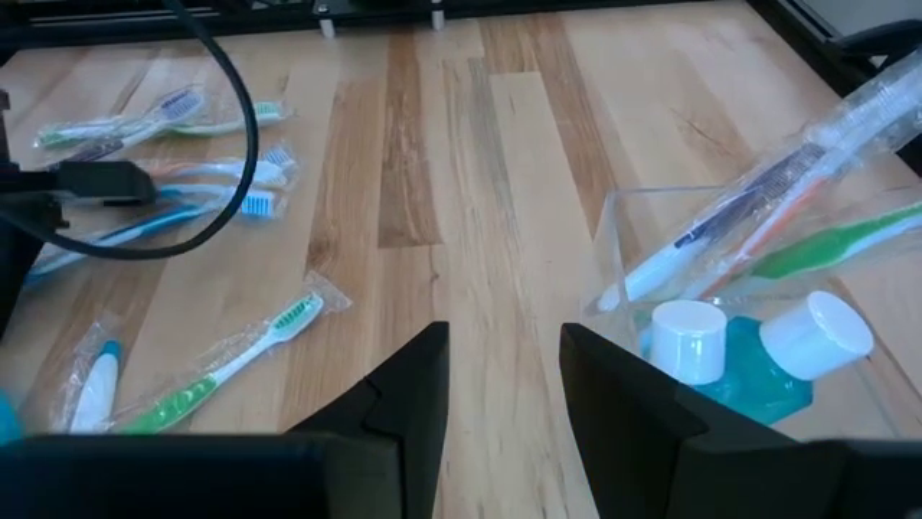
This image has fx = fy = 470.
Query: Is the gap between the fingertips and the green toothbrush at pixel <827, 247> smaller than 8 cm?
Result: no
